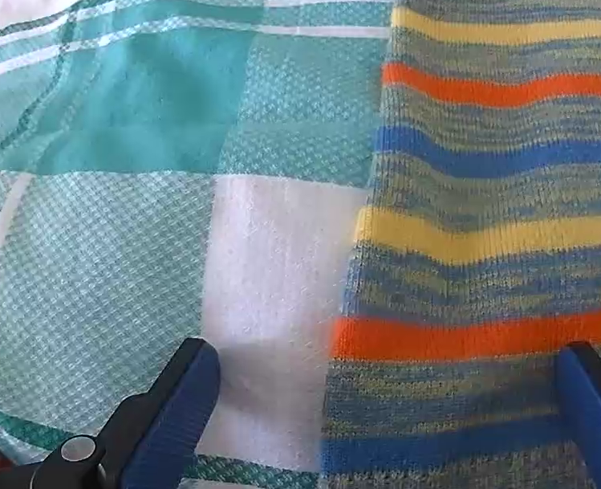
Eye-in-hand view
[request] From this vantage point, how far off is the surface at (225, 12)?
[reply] I'd say 17.3 cm.
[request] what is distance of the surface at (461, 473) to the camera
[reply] Its depth is about 10.2 cm.
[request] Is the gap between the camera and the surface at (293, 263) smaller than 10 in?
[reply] Yes
